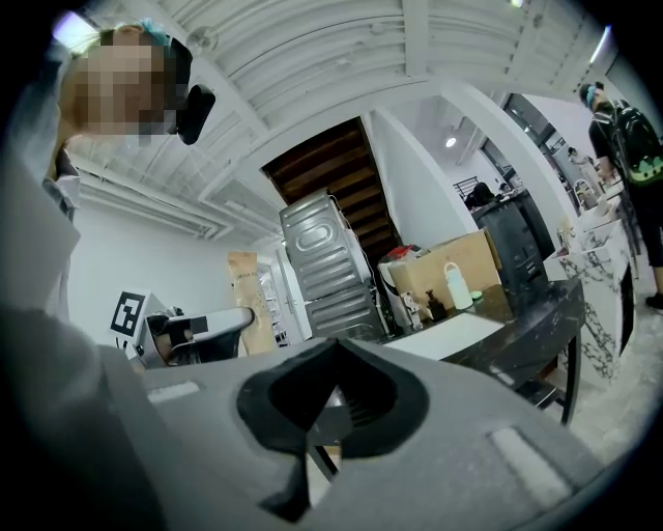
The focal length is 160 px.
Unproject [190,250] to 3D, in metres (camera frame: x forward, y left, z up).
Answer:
(1.662, 1.948, 0.143)

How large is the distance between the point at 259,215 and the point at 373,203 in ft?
5.696

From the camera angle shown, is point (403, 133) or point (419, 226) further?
point (419, 226)

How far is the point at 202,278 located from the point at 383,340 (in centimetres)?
226.5

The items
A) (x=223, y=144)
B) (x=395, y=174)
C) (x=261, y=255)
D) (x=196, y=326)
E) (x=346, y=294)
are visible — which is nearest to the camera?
(x=196, y=326)

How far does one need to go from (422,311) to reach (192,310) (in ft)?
7.482

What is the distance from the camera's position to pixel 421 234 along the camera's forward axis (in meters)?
1.745

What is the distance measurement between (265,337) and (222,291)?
2363 mm

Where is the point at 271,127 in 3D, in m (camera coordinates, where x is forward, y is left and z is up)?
(1.261, 0.649, 1.390)

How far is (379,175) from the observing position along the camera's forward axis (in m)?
1.854

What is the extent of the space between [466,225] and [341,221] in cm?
92.9

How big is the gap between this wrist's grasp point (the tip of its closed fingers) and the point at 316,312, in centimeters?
108.2

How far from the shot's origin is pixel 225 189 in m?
1.722

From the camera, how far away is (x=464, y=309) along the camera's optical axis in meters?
0.575

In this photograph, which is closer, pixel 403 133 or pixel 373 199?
pixel 403 133

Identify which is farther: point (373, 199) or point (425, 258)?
point (373, 199)

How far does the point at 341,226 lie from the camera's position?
1176mm

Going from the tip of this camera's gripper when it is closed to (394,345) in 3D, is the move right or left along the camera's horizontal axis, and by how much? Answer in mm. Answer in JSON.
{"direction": "right", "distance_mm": 251}

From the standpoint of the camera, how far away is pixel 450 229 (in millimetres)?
1083

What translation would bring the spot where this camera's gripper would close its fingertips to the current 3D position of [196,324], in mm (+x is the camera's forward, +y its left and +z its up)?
(27, 147, -17)

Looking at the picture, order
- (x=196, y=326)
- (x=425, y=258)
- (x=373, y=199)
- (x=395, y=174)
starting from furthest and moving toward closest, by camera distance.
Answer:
(x=373, y=199)
(x=395, y=174)
(x=425, y=258)
(x=196, y=326)

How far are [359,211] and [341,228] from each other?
1.295 metres

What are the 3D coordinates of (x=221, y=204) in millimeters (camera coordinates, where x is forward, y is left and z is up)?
(1667, 1440, 715)

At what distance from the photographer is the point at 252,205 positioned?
2125 millimetres

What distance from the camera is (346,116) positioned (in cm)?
123.5

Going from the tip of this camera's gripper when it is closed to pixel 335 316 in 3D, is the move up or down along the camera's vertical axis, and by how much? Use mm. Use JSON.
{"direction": "down", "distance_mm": 349}

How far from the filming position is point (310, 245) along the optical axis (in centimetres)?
121.0
